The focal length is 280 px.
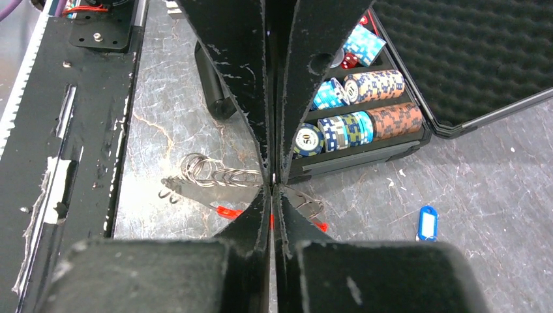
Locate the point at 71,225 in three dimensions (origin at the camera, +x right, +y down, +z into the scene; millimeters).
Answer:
(-209, 70, 287)

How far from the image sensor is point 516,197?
396 millimetres

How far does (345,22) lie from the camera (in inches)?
2.98

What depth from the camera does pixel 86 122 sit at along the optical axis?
33.0 cm

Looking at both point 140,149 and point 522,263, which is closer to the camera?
point 140,149

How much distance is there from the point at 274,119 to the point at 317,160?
0.197 meters

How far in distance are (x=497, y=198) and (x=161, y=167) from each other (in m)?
0.449

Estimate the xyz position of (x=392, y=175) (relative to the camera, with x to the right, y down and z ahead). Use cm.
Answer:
(15.6, 2.3, 37.5)

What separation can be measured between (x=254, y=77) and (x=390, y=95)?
305mm

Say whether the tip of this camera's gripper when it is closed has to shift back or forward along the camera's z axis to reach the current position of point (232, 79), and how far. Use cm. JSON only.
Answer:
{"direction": "back", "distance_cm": 5.7}

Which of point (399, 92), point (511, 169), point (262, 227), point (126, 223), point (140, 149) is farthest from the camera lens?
point (511, 169)

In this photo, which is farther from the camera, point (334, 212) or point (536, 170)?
point (536, 170)

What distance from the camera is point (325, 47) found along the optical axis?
84 millimetres

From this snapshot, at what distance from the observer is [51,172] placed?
30.0 cm

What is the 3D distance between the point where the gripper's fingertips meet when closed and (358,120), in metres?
0.198

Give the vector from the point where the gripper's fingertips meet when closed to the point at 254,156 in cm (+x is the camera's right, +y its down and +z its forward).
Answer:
(-2.4, -1.8, 20.1)

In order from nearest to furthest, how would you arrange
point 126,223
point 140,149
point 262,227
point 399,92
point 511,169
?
1. point 262,227
2. point 126,223
3. point 140,149
4. point 399,92
5. point 511,169

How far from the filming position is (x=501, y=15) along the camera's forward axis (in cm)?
35.6

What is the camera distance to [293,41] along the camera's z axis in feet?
0.262

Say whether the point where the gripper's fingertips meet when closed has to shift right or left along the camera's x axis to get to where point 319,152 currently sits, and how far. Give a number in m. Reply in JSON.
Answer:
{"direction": "right", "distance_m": 0.051}

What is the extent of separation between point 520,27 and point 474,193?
21.6 cm

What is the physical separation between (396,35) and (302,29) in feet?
1.298

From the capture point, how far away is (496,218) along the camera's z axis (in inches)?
14.83

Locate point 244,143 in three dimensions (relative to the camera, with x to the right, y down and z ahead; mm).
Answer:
(-38, -18, 356)

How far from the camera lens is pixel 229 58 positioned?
8.4cm

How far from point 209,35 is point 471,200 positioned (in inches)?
16.84

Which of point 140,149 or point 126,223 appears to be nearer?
point 126,223
